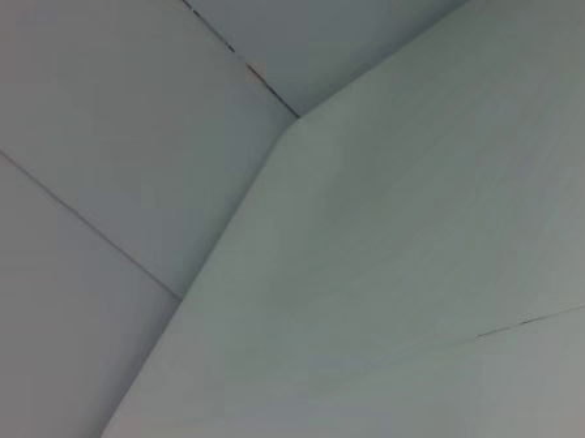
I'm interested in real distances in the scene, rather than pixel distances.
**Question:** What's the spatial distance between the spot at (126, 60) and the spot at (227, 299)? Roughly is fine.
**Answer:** Best guess: 397mm.

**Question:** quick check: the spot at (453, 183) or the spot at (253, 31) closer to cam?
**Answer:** The spot at (453, 183) is closest.

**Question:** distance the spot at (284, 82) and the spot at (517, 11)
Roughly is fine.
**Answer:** Best guess: 461mm.

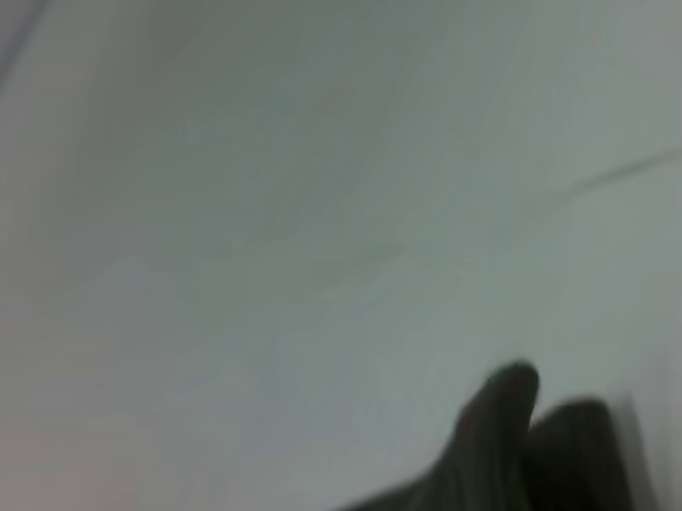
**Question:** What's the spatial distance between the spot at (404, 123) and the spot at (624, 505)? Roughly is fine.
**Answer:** Best guess: 249mm.

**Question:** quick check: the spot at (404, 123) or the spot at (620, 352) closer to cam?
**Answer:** The spot at (620, 352) is closest.

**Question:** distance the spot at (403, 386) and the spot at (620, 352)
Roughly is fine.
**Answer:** Best guess: 88mm.

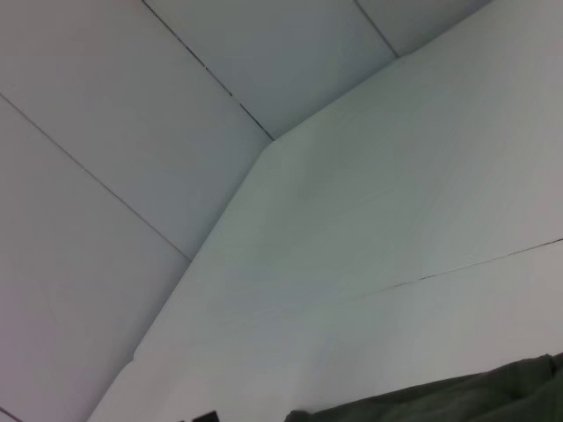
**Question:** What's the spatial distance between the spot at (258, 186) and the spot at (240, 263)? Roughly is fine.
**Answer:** Best guess: 268mm.

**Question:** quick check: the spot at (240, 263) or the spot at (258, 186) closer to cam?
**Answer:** The spot at (240, 263) is closest.

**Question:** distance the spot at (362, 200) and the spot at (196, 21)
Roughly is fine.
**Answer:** Best guess: 639mm.

